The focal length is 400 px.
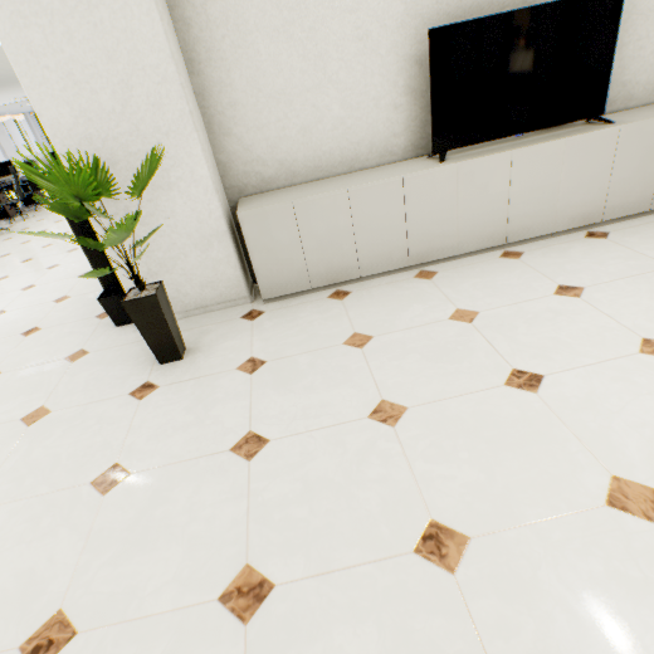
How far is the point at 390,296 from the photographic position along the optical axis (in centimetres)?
323

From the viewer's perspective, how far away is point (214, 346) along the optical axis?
3.05 meters

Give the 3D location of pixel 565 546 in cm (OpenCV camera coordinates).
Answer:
(85, 78, 139)

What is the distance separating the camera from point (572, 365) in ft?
7.16

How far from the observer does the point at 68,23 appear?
2.55 m

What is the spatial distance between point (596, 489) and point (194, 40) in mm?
3659

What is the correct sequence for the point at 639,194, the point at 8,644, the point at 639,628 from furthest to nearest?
1. the point at 639,194
2. the point at 8,644
3. the point at 639,628

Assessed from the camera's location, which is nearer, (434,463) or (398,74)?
(434,463)

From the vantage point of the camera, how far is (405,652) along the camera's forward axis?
3.96ft

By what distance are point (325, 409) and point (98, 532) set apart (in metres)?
1.23

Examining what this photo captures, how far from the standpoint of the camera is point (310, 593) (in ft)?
4.61

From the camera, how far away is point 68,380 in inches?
119

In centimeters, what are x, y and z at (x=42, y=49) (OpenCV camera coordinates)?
(-177, -172, 259)

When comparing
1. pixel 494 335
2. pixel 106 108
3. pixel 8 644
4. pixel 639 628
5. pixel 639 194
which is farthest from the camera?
pixel 639 194

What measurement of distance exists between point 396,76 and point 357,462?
300 cm

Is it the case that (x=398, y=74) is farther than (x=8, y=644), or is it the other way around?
(x=398, y=74)

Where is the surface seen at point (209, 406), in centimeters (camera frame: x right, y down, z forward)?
(-72, 49, 243)

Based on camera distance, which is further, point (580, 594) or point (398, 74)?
point (398, 74)

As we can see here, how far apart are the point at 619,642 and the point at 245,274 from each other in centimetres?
321

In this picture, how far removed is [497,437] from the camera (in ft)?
6.10

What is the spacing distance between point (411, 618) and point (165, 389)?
79.9 inches

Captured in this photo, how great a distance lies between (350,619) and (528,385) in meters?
1.44

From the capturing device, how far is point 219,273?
3439 mm
